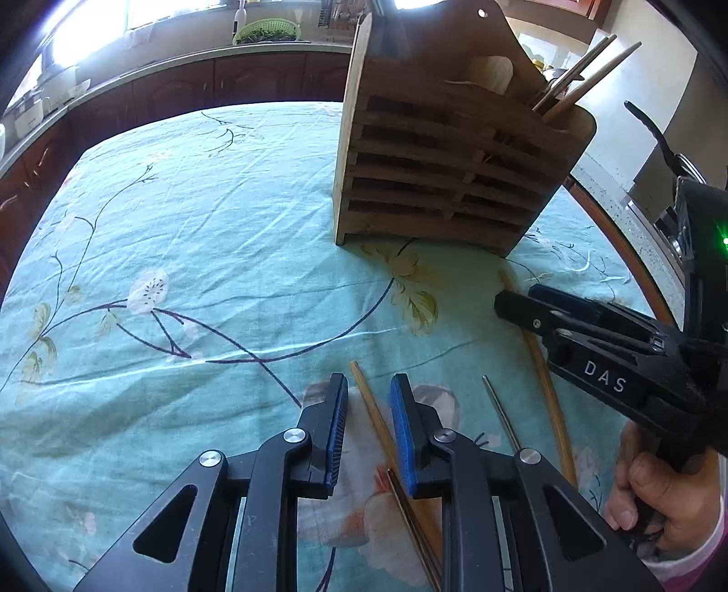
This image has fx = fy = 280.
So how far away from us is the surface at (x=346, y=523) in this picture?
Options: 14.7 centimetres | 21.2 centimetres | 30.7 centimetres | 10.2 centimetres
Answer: 10.2 centimetres
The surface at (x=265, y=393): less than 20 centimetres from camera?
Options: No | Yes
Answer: Yes
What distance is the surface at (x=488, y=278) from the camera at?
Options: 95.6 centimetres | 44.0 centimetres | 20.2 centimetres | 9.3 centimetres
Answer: 20.2 centimetres
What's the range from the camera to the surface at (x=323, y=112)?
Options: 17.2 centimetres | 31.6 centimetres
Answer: 31.6 centimetres
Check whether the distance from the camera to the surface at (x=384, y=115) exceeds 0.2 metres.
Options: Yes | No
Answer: No
